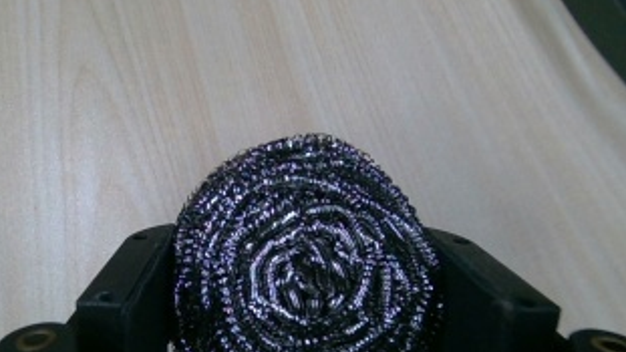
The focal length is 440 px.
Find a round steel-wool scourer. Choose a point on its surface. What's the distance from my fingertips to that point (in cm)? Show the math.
Where the fingertips would meet: at (285, 248), depth ~ 11.2 cm
Round steel-wool scourer: at (308, 306), depth ~ 7.1 cm
Ahead = object depth - fingertip depth = 7.1 - 11.2 = -4.1 cm
Right of the fingertips ~ 0.1 cm
Down from the fingertips ~ 0.7 cm
Straight-line distance = sqrt(ahead**2 + right**2 + down**2) = sqrt((-4.1)**2 + 0.1**2 + 0.7**2) = 4.2 cm
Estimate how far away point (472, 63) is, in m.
0.14
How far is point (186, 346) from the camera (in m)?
0.08
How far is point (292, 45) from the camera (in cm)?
14.9
